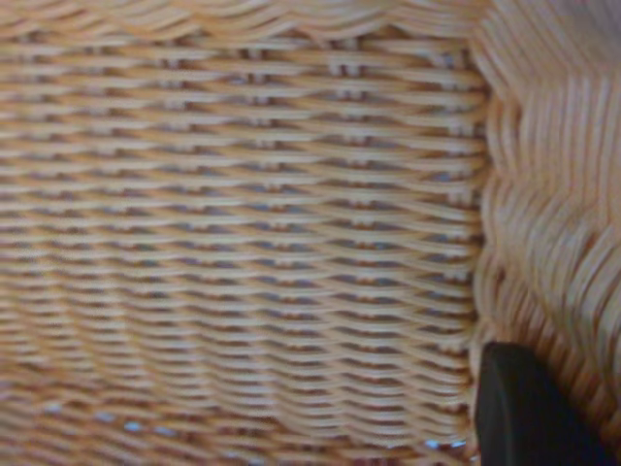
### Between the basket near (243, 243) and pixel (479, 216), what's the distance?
0.067 metres

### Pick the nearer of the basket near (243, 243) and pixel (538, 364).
pixel (538, 364)

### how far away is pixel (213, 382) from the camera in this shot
0.194 metres

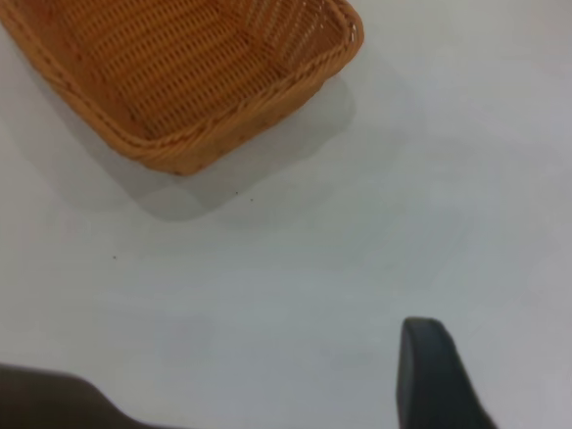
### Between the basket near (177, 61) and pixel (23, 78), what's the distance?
0.129 metres

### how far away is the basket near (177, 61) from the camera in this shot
0.497 metres

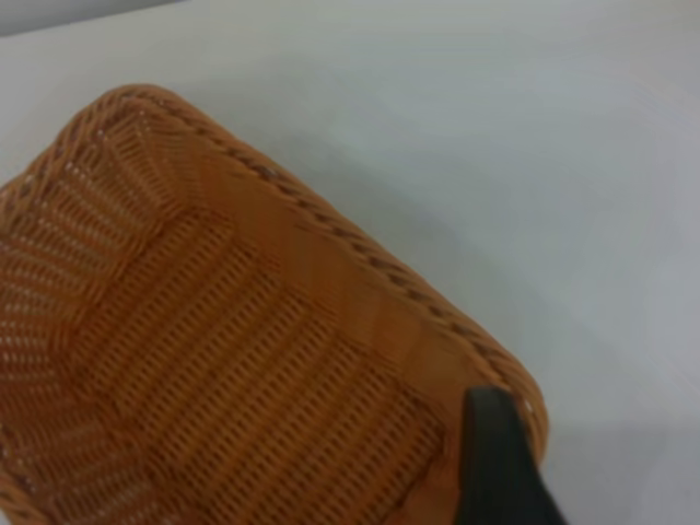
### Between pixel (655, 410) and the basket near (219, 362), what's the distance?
0.239 metres

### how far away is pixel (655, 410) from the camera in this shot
0.349 metres

